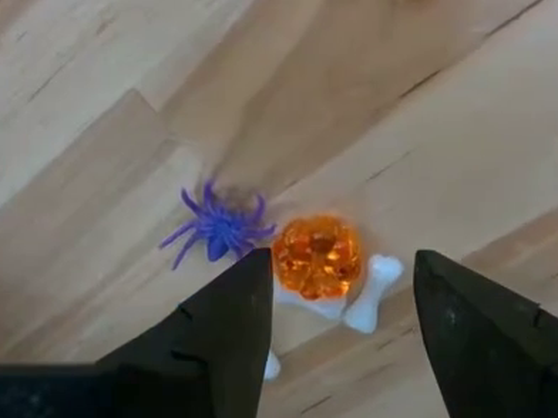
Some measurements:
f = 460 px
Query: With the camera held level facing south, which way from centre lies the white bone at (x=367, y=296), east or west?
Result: west
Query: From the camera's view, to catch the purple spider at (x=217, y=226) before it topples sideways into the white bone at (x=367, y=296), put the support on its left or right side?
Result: right
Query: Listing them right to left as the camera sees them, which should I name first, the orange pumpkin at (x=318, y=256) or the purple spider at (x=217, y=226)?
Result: the orange pumpkin
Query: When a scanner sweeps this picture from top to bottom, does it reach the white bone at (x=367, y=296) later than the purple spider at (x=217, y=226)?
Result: yes
